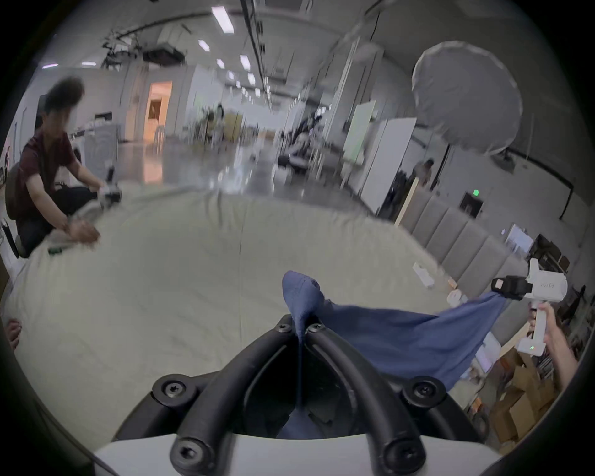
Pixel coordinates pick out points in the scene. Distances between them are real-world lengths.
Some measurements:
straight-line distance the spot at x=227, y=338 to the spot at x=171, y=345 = 12.4 cm
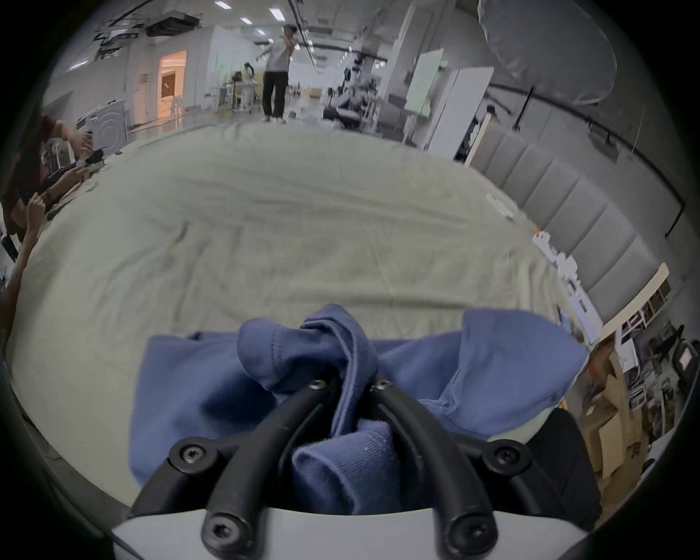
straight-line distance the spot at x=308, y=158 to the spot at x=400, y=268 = 31.1 cm
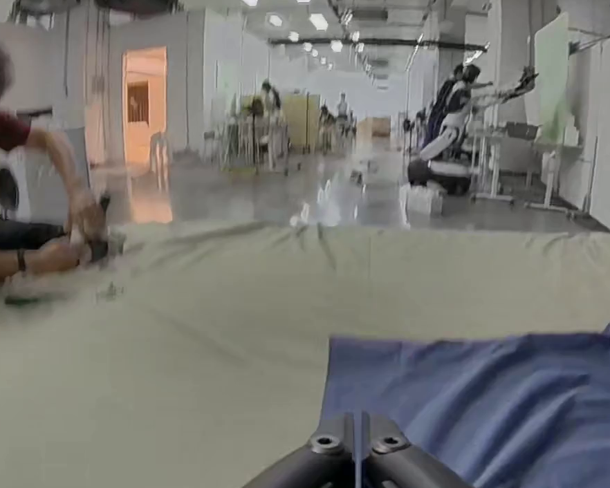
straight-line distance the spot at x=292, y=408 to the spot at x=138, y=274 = 56.0 cm
